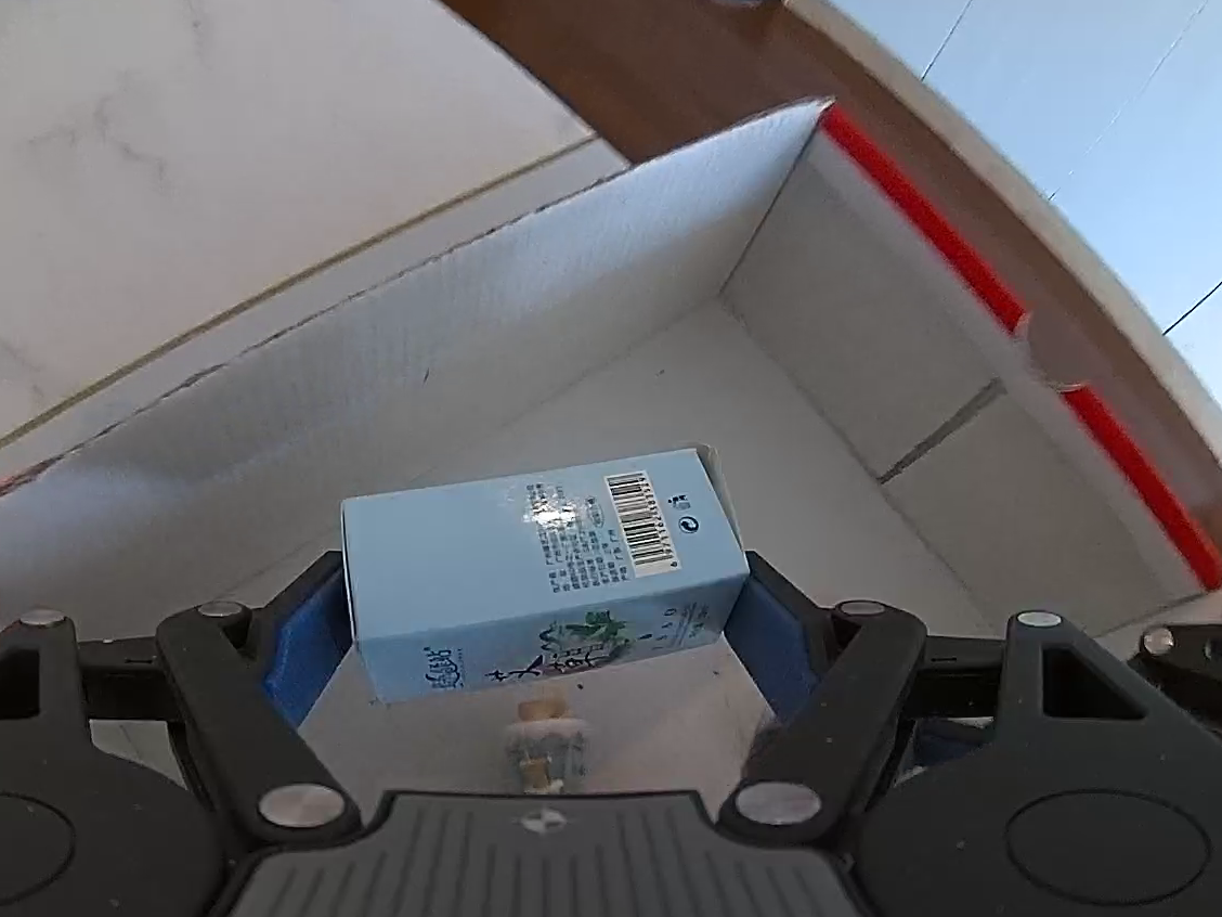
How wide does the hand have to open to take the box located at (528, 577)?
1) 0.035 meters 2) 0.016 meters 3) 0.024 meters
1)
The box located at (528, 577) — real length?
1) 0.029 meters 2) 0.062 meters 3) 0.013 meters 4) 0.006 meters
2)
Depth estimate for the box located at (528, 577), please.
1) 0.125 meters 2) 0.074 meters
1)
